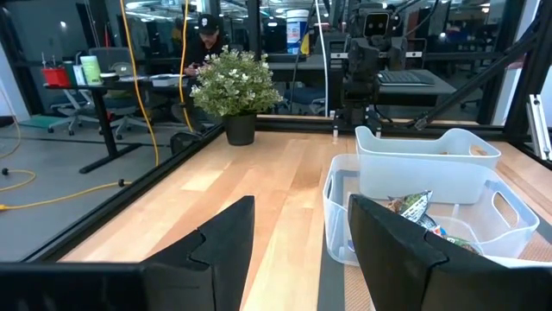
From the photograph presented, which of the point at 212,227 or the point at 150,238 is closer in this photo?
the point at 212,227

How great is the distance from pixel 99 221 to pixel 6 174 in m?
3.39

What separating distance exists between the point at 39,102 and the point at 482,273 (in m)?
6.35

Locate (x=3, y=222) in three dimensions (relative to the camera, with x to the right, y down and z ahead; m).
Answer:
(-1.975, 0.460, 1.991)

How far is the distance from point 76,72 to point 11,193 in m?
1.20

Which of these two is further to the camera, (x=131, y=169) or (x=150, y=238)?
(x=131, y=169)

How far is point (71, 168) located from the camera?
285.9 centimetres

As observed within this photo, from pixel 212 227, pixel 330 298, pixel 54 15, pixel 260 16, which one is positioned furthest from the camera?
pixel 54 15

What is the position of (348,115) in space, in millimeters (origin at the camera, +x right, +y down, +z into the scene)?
(185, -114, 743)

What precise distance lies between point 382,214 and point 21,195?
10.435ft

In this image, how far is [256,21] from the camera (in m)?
1.10

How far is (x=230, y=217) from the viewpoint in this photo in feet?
0.28

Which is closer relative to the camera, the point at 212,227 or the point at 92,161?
the point at 212,227

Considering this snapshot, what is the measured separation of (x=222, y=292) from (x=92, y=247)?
37.4 centimetres

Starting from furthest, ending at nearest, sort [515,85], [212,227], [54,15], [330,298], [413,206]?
[54,15]
[515,85]
[413,206]
[330,298]
[212,227]

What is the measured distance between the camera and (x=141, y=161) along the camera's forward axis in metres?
2.96

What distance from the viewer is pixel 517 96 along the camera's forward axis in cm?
63.6

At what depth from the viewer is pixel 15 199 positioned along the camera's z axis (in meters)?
2.29

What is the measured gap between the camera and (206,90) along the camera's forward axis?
603 millimetres

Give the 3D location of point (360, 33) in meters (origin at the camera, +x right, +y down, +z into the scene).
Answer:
(0.162, -0.245, 0.545)

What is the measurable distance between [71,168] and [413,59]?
10.926 ft

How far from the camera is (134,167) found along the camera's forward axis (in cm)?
284.6

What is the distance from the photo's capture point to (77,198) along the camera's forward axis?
227.2cm
